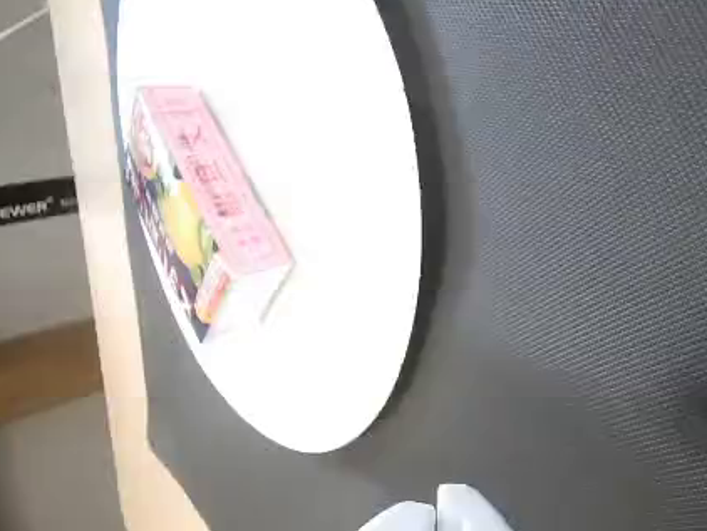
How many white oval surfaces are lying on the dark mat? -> There is one white oval surface on the mat.
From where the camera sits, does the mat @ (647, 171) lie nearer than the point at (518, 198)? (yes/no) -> Yes
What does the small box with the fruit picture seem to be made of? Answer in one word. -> Cardboard
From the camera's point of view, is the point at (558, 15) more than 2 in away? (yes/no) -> Yes
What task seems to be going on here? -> The gripper seems to be picking up a small box from a white plate or placing it there.
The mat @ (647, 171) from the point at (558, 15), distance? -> Approx. 1.1 in
